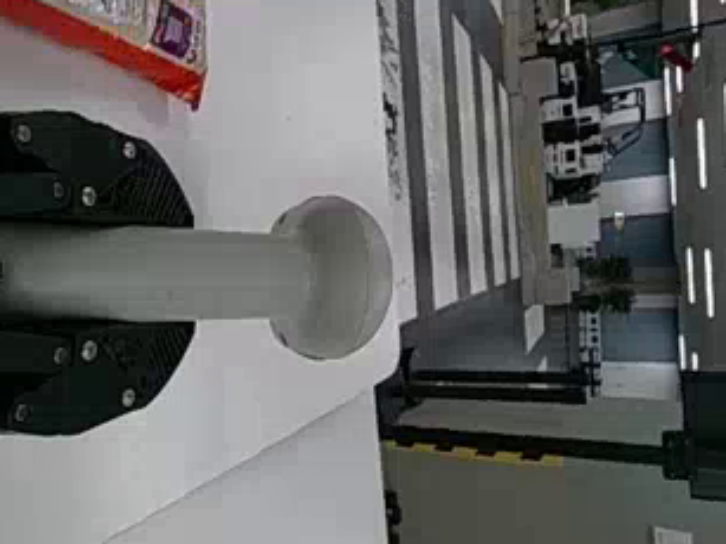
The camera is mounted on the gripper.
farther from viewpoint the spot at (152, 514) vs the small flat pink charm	not visible
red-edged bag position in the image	(128, 36)
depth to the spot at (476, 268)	169.8 inches
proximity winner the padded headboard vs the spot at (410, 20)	not in the image
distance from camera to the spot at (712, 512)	74.7 inches
